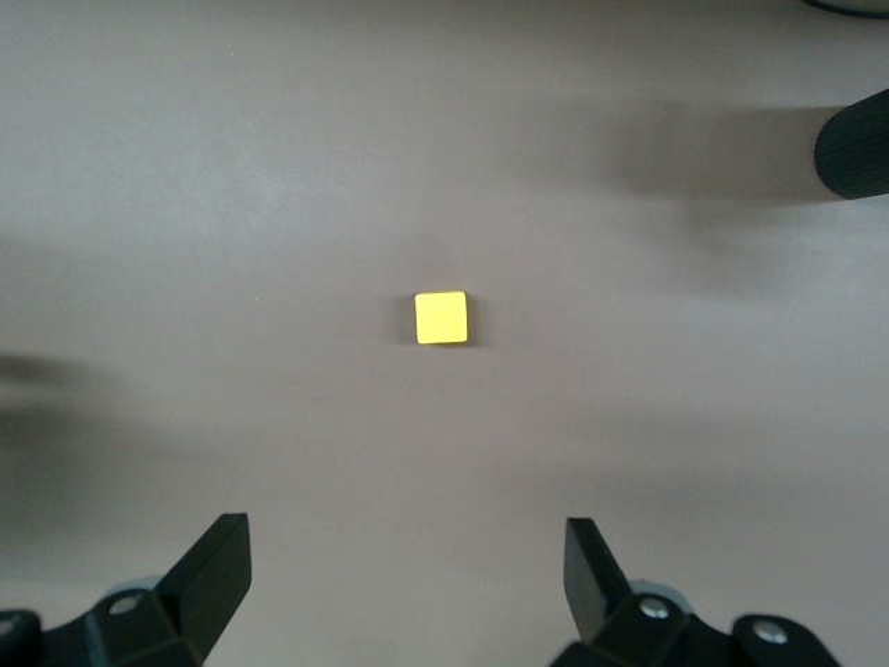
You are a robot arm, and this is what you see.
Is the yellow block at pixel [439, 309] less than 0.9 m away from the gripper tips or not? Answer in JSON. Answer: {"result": true}
